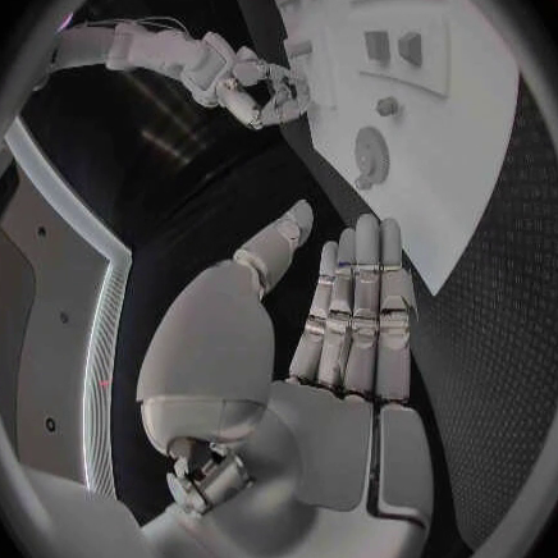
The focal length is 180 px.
1. So how far away from us is point 390,190 in this picture? Use cm. Reply in plain English.
That's 19.2 cm.
2. Distance of point 392,161 from the lens? Use cm. Reply in plain English.
It's 16.5 cm away.
3. Which would the camera see as farther away: point 375,124 or point 321,163? Reply in plain English.
Farther: point 321,163
4. Range to point 433,228? Use cm. Reply in plain English.
Its depth is about 14.0 cm.
